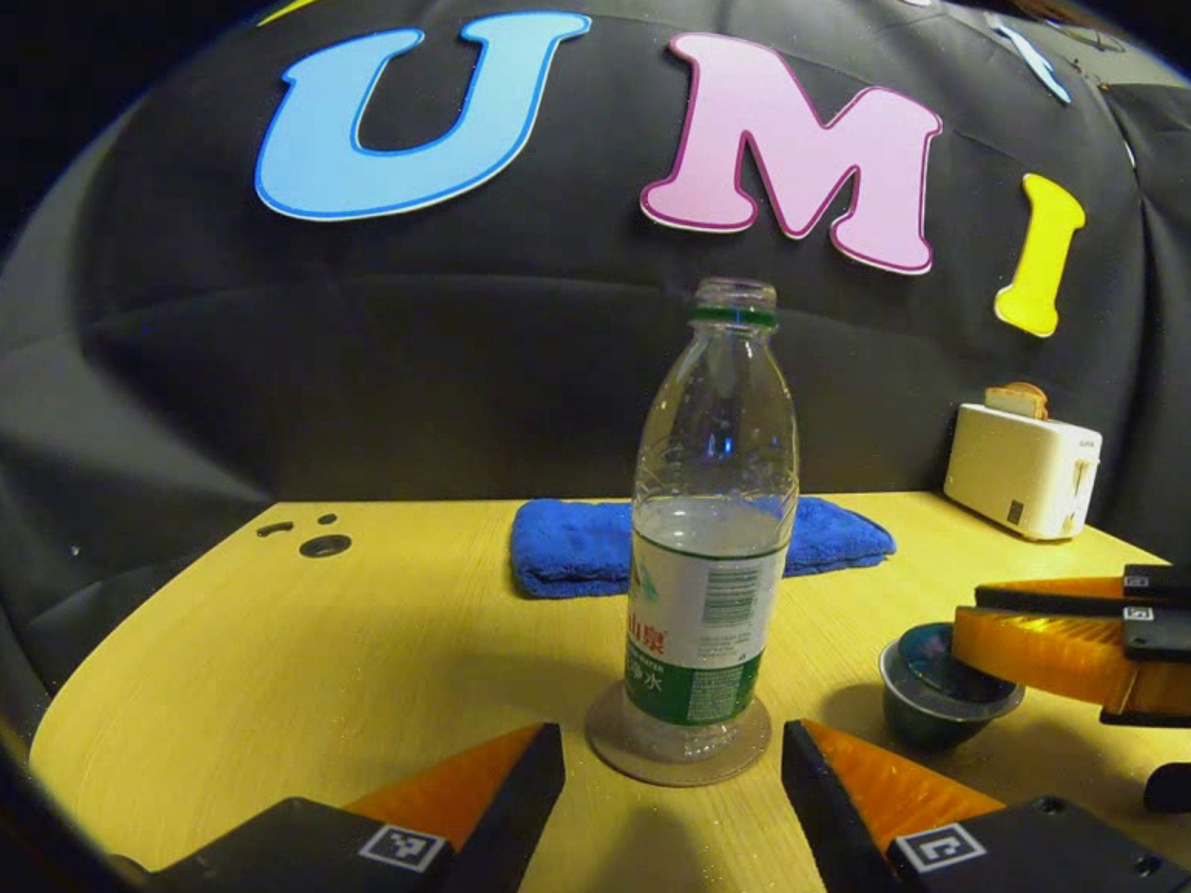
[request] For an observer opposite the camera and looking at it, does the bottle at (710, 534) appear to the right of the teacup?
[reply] Yes.
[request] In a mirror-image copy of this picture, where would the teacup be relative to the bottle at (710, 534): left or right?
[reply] Left.
